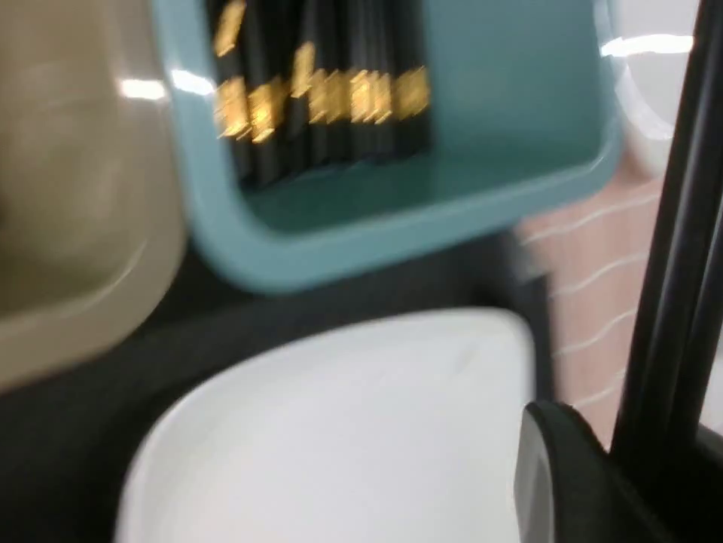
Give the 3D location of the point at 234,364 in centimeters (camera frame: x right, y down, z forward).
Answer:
(-5.4, 4.0, 28.8)

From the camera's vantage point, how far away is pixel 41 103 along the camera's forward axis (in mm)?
194

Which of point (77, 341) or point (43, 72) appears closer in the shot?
point (77, 341)

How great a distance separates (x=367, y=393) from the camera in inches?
13.24

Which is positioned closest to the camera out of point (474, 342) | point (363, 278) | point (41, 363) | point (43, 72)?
point (41, 363)

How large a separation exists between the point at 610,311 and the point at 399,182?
0.255 metres

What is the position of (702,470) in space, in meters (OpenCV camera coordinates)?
(0.047, 0.028, 0.096)

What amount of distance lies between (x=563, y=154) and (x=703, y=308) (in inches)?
9.03

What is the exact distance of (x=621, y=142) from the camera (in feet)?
1.024

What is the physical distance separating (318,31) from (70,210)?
15.4 centimetres

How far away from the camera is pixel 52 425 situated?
0.241m

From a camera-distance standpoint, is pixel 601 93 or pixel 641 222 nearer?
pixel 601 93

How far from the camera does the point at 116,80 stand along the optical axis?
17.7 centimetres

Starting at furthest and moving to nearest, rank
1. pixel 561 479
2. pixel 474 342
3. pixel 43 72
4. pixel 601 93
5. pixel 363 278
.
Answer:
pixel 474 342 > pixel 363 278 > pixel 601 93 > pixel 43 72 > pixel 561 479

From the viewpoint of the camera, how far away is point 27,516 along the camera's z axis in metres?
0.235

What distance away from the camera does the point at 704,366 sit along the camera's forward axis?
0.094 metres

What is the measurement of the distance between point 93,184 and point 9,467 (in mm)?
113

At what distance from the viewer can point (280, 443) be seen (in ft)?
0.989

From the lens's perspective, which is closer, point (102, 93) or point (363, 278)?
point (102, 93)

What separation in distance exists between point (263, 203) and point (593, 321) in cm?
28.9

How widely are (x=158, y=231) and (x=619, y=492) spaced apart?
135 mm

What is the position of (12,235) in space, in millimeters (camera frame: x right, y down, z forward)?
(-110, -11, 211)

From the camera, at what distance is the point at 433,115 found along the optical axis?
35.2 cm
